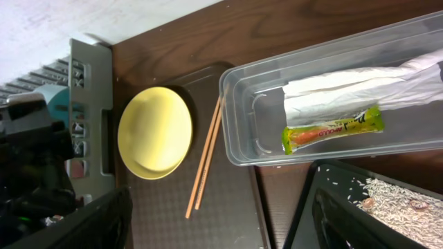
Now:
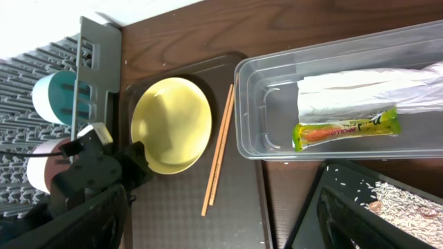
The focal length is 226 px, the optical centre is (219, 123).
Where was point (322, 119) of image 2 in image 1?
[309, 121]
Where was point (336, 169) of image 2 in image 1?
[327, 169]
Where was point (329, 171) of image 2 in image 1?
[321, 171]
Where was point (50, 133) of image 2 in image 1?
hidden
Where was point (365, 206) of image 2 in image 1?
[358, 204]
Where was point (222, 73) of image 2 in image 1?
[210, 83]
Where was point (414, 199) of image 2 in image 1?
[404, 193]
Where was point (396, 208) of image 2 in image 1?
[388, 203]
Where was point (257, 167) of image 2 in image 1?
[250, 172]
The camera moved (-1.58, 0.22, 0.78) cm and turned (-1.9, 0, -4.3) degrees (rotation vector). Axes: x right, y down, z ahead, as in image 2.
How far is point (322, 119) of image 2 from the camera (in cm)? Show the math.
In image 1: (309, 121)
Lens distortion: small
Corrected for the turn = (309, 121) rotated by (1.9, 0, 4.3) degrees = (309, 120)
Disparity in x = 309 - 322 = -13 px
Pixels from centre = 309 - 219 = 90 px
Depth = (focal length * move right - pixels from centre * move ahead) / disparity = (226 * (-1.58) - 90 * 0.78) / (-13) = (-357.08 - 70.2) / (-13) = -427.28 / (-13) = 32.9 cm
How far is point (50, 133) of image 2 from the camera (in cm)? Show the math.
In image 1: hidden, so can't triangulate
Depth by eye ≈ 57.6 cm
